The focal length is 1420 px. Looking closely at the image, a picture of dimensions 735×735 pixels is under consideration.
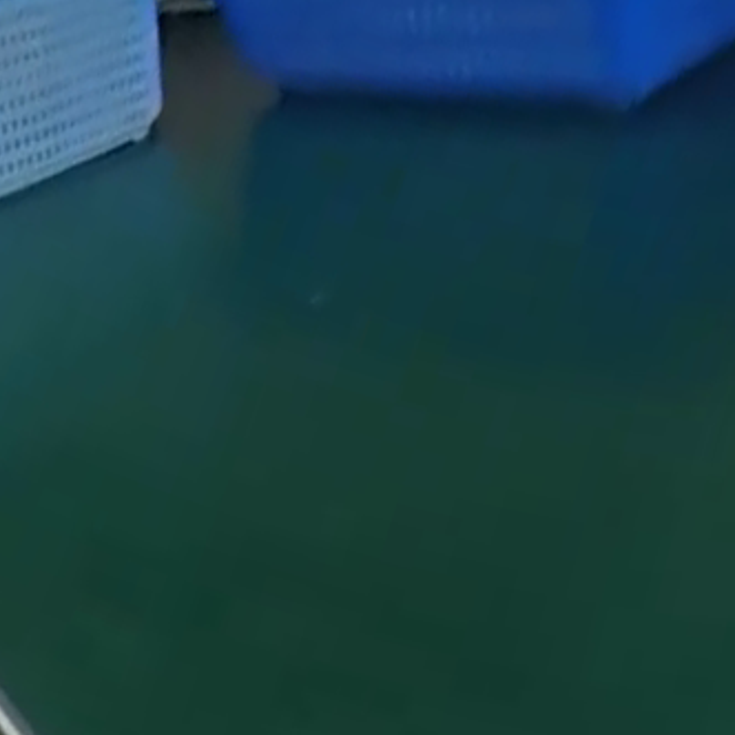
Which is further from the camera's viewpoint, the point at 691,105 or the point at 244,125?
the point at 244,125

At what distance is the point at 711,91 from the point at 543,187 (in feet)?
0.26

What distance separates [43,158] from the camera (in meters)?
0.58

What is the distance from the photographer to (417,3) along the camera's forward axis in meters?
0.59

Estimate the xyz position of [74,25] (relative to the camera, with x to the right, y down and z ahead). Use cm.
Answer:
(-11.6, -13.5, 55.7)

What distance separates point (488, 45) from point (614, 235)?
0.10 metres

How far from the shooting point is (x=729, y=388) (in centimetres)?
58.7

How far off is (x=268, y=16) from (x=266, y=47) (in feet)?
0.06

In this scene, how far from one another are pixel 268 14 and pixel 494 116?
4.49 inches

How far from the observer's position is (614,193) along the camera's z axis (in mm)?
585

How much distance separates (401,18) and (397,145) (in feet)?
0.17

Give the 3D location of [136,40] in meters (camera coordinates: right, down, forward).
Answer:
(-0.096, -0.135, 0.585)

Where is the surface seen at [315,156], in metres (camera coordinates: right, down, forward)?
(-0.023, -0.094, 0.633)

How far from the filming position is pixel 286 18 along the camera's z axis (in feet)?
2.02

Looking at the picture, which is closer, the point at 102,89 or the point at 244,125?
the point at 102,89

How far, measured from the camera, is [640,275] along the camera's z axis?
1.928 feet

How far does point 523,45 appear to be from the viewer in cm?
60.1

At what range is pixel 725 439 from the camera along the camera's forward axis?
0.60m

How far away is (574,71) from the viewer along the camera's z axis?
0.59 meters

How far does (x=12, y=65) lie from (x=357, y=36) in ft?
0.50
